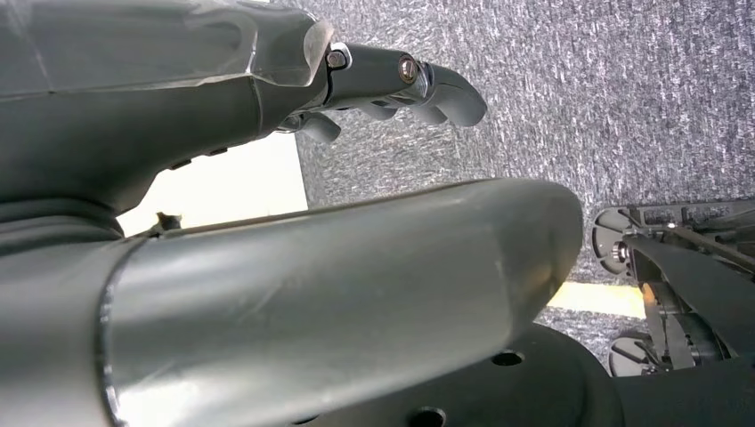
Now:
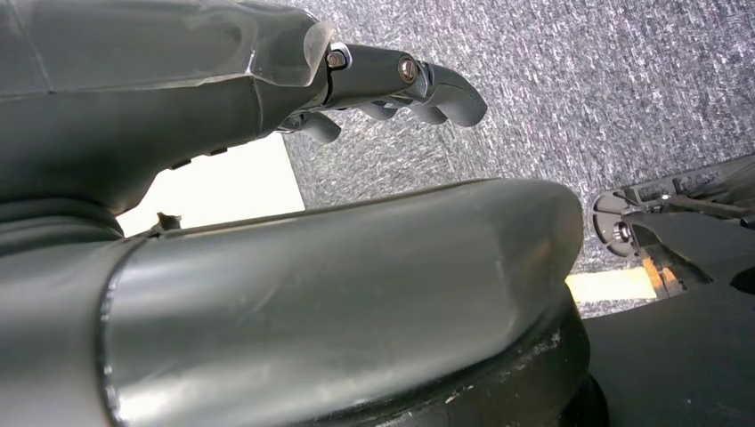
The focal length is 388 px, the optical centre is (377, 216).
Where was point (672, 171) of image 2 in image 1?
[682, 198]
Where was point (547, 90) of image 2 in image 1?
[572, 92]
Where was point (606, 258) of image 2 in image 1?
[597, 271]
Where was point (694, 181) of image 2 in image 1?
[702, 213]
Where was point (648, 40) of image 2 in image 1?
[689, 59]
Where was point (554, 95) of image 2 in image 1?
[578, 99]
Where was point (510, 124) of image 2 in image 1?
[526, 121]
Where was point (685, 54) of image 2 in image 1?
[723, 81]
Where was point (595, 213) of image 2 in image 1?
[595, 226]
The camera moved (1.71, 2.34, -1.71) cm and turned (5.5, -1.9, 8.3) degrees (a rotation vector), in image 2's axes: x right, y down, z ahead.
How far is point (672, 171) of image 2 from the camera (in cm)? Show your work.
Match in image 1: (682, 198)
Lens distortion: small
Corrected for the turn = (682, 198) rotated by (-5.5, 1.9, -8.3) degrees = (698, 189)
Parallax in x = 698 - 672 = 26 px
Pixels from centre = 698 - 377 = 321 px
Depth = (focal length · move right - pixels from centre · move ahead) / parallax = (388 · 1.71 - 321 · (-1.71)) / 26 = (663.48 - (-548.91)) / 26 = 1212.39 / 26 = 46.6 cm
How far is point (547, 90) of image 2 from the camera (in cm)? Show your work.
Match in image 1: (572, 92)
Lens distortion: small
Corrected for the turn = (572, 92) rotated by (-5.5, 1.9, -8.3) degrees = (565, 103)
Parallax in x = 565 - 547 = 18 px
Pixels from centre = 565 - 377 = 188 px
Depth = (focal length · move right - pixels from centre · move ahead) / parallax = (388 · 1.71 - 188 · (-1.71)) / 18 = (663.48 - (-321.48)) / 18 = 984.96 / 18 = 54.7 cm
